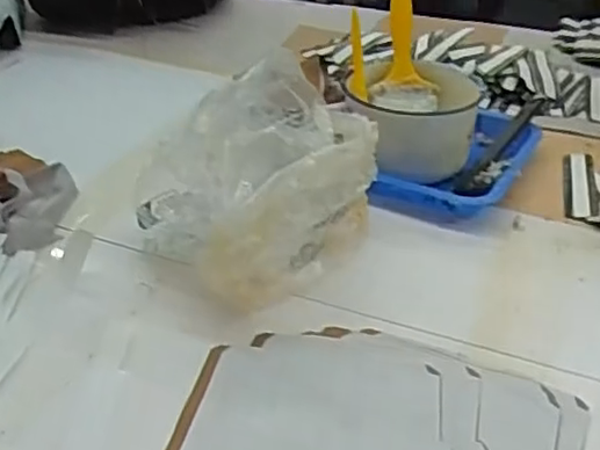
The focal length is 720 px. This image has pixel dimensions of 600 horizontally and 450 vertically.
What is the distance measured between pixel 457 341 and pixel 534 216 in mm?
196

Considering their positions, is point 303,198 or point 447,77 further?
point 447,77

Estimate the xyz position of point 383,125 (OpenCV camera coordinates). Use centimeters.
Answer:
(8.4, -10.0, 73.1)

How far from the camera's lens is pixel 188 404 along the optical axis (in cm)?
49.9

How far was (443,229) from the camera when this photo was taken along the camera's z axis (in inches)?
27.12

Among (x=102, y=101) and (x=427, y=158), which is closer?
(x=427, y=158)

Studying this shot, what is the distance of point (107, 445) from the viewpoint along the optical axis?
1.518ft

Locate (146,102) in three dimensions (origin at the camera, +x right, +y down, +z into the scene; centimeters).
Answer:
(-19.9, -15.9, 93.0)

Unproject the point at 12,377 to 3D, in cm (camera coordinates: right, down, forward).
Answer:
(-20.2, 10.7, 49.8)

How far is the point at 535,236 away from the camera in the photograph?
675 millimetres

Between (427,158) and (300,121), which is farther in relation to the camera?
(427,158)

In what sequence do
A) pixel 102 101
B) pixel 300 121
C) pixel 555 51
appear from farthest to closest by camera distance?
pixel 555 51
pixel 102 101
pixel 300 121

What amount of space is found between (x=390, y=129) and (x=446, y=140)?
5.8 centimetres

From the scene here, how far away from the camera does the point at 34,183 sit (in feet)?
2.214

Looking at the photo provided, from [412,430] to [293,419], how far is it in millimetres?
78

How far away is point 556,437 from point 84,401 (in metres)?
0.318

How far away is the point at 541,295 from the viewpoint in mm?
609

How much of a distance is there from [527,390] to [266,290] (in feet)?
0.702

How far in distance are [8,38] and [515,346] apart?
2.543 feet

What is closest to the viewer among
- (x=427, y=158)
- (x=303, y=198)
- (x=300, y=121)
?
(x=303, y=198)

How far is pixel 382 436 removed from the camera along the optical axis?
1.536 ft

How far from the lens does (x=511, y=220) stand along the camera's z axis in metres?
0.690

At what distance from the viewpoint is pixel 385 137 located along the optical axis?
73.7 centimetres
